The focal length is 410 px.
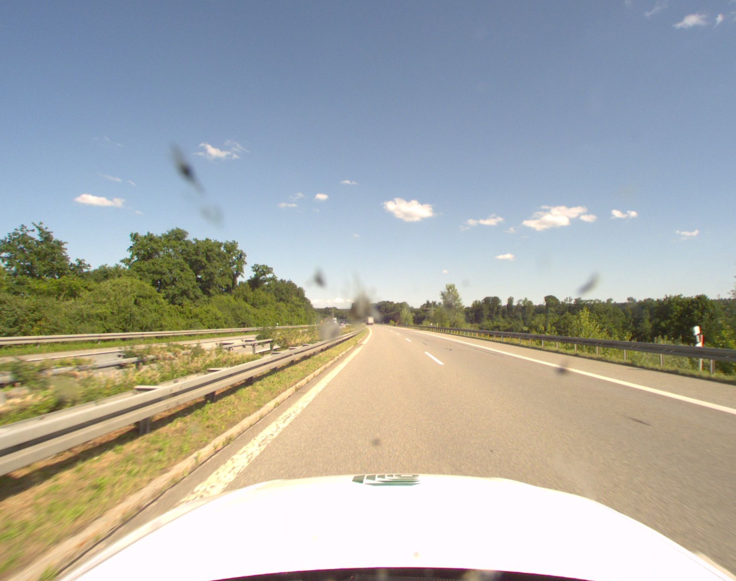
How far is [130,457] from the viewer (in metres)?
4.03

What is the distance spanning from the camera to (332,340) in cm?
2034

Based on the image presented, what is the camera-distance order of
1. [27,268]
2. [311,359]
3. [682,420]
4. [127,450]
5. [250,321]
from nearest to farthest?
[127,450] < [682,420] < [311,359] < [27,268] < [250,321]

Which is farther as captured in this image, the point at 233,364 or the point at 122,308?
the point at 122,308

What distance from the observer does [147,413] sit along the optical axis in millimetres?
4492

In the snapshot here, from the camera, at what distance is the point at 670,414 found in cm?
612

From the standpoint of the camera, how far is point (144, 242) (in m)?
74.5

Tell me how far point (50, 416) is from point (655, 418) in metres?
7.52

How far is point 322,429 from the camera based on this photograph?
18.5 feet

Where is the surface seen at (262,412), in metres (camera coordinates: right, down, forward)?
(-1.75, 2.00, 6.64)

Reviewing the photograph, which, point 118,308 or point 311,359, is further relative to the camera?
point 118,308

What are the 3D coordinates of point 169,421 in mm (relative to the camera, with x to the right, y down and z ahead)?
(-2712, 1773, 5541)

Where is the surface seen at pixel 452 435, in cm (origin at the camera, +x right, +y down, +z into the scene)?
(110, 188, 516)

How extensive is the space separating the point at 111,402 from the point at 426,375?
828 cm

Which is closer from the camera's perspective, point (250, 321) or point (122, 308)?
point (122, 308)

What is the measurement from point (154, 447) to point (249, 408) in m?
2.26

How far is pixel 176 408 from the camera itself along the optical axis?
6.08 metres

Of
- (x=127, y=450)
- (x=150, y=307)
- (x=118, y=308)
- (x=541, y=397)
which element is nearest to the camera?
(x=127, y=450)

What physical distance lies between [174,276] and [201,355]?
231ft

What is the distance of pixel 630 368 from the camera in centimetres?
1172

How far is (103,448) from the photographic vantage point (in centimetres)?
427

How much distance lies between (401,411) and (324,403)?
159 cm

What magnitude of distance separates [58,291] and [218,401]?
31433mm
